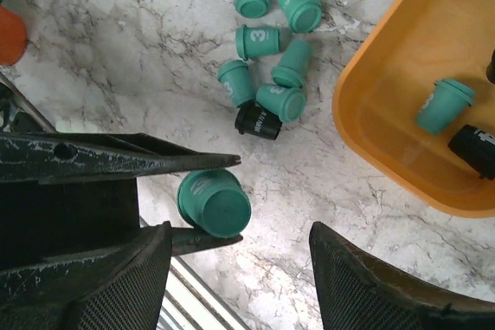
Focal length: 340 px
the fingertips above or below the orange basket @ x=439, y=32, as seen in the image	below
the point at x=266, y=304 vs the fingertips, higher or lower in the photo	lower
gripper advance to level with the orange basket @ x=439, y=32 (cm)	23
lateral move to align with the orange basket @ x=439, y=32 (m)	right by 0.18
